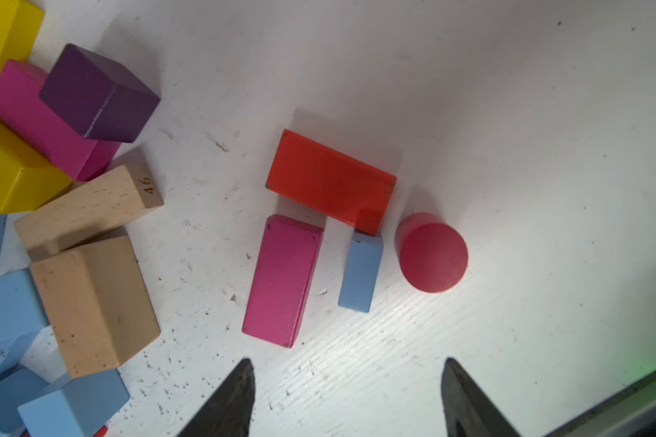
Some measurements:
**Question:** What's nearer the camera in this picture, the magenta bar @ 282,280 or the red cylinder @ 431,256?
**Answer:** The red cylinder, I think.

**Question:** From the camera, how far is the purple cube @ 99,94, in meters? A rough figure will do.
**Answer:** Looks like 0.13 m.

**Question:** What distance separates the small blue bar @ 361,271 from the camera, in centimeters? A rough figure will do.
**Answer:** Roughly 13 cm.

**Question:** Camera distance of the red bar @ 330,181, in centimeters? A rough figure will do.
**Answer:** It's 14 cm away.

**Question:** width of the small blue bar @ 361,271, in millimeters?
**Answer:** I'd put it at 14 mm.

